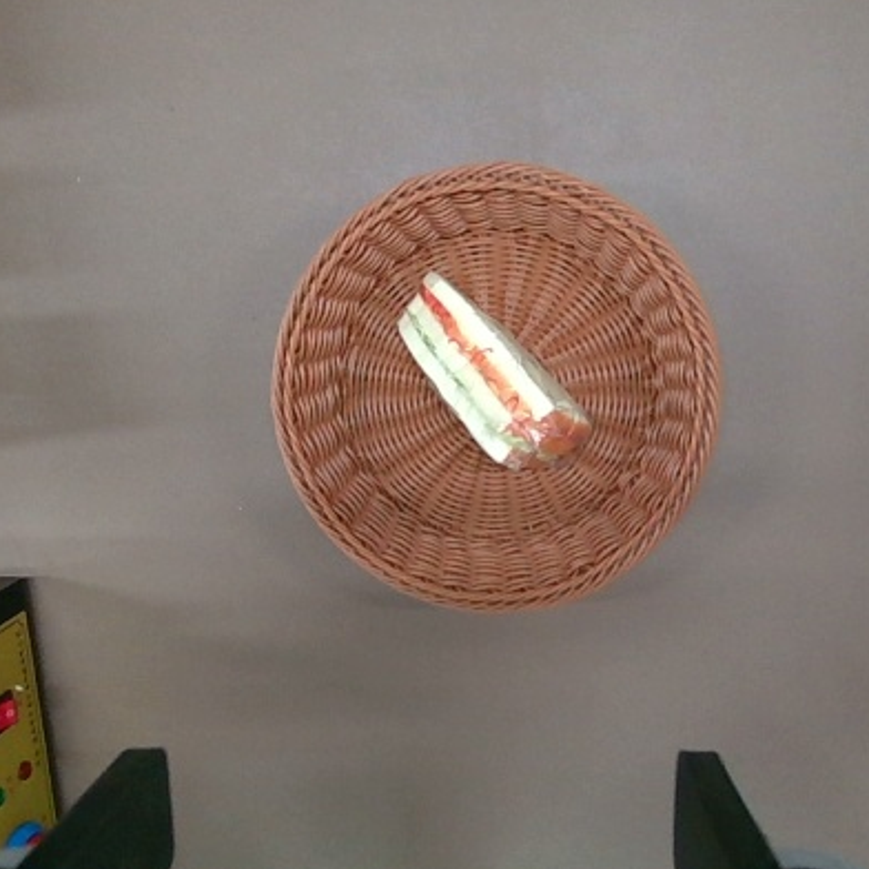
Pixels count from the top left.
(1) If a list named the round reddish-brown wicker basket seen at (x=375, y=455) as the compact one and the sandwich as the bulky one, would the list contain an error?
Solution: yes
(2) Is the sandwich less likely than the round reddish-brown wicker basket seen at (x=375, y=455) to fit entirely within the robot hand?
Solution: no
